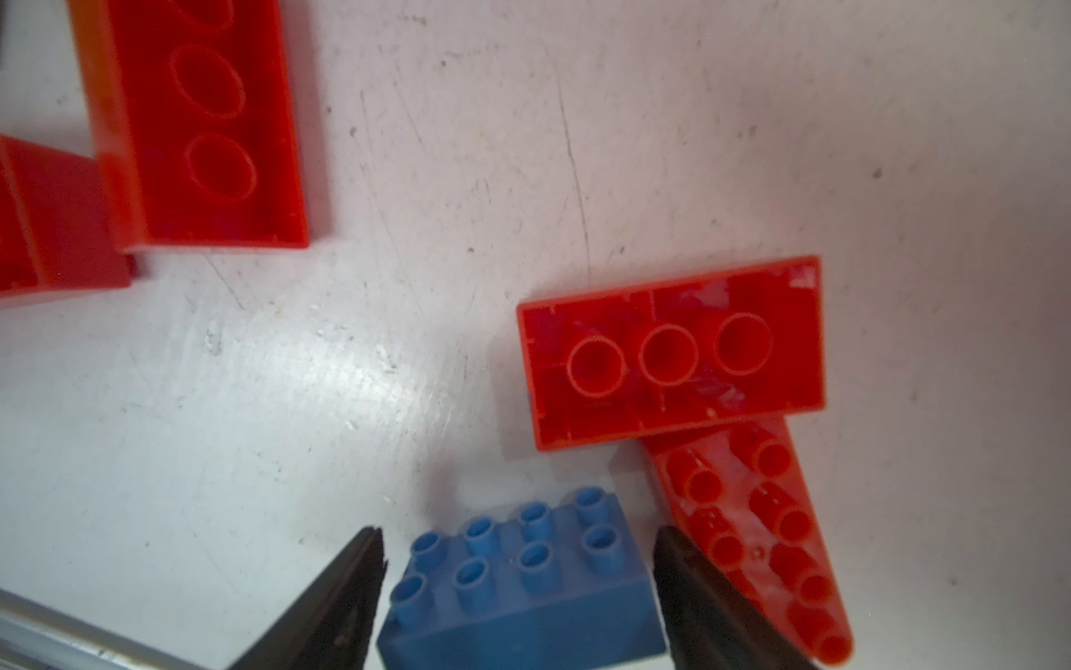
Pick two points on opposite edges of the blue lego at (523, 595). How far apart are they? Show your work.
Actual size: about 6.2 cm
Opposite edges: (380, 631), (644, 565)
Size in pixels = sqrt((644 - 380)^2 + (631 - 565)^2) = 272 px
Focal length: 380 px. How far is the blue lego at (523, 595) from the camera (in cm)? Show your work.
Distance from the camera = focal length * actual size / size in pixels = 380 * 6.2 / 272 = 8.7 cm
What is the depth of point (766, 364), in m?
0.083
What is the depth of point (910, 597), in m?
0.112
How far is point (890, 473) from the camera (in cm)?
10.7
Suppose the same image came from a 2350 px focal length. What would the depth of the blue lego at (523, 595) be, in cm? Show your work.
Distance from the camera = focal length * actual size / size in pixels = 2350 * 6.2 / 272 = 53.6 cm
